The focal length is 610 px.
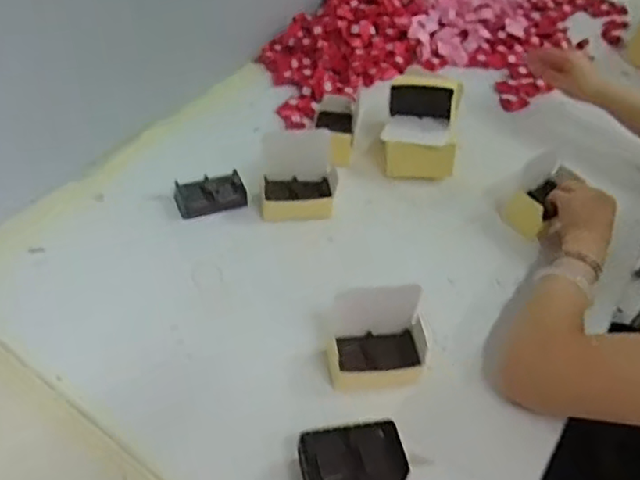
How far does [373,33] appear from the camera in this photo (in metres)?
1.115

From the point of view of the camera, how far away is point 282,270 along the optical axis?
769 millimetres

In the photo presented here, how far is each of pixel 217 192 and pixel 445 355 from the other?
363 millimetres

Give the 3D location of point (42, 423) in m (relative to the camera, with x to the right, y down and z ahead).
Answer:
(-0.274, 0.181, 0.591)

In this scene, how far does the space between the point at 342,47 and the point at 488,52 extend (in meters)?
0.281

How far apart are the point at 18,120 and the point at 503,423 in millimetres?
645

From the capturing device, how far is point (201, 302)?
0.729 m

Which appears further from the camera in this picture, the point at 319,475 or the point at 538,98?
the point at 538,98

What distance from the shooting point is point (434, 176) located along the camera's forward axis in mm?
906

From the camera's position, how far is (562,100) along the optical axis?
1054 mm

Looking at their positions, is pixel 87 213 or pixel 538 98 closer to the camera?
pixel 87 213

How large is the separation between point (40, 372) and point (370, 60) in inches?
29.35

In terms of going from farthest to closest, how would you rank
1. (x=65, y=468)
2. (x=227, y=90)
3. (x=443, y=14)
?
1. (x=443, y=14)
2. (x=227, y=90)
3. (x=65, y=468)

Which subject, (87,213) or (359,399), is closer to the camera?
(359,399)

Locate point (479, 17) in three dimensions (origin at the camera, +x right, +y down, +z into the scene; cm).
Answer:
(30.6, -42.8, 120.5)

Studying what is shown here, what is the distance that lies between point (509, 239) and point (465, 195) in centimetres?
8.8

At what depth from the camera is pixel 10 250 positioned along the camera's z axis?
2.457 feet

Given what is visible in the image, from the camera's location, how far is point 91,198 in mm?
829

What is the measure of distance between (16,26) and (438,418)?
25.56 inches

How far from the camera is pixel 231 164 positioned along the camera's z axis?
873 mm

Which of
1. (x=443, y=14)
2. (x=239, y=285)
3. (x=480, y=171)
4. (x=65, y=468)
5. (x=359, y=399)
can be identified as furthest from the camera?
(x=443, y=14)

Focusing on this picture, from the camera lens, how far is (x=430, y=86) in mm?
895

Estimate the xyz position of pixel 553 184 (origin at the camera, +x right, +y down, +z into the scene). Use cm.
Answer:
(31.6, -7.6, 85.4)
